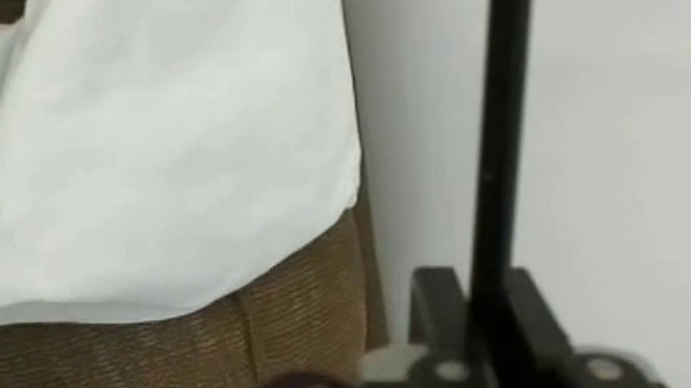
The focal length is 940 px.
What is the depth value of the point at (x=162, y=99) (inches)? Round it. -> 15 inches.
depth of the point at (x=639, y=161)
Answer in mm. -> 496 millimetres.
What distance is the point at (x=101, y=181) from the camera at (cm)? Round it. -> 35 centimetres.
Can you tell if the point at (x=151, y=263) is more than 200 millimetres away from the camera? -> Yes.
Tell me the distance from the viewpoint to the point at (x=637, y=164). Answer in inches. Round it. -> 20 inches.
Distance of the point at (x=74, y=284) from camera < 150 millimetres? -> No.
